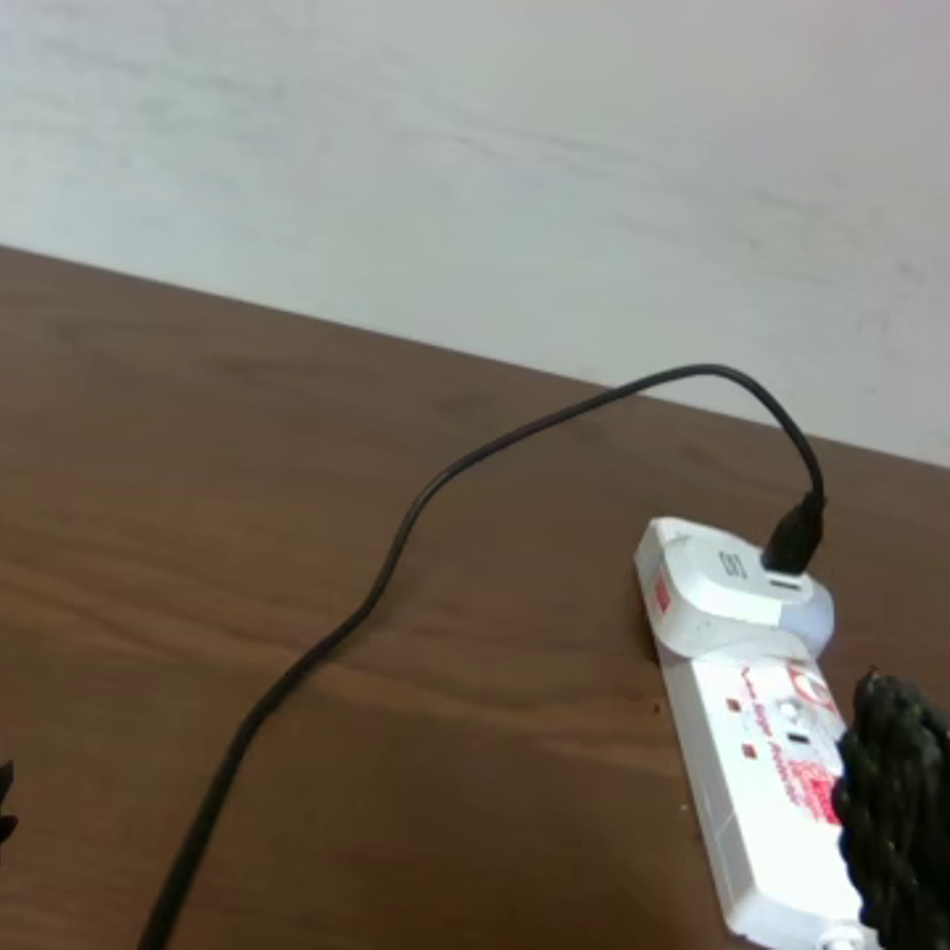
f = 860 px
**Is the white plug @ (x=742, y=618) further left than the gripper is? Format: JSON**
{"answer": false}

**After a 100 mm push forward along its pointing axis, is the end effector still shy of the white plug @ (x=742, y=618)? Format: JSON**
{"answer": true}

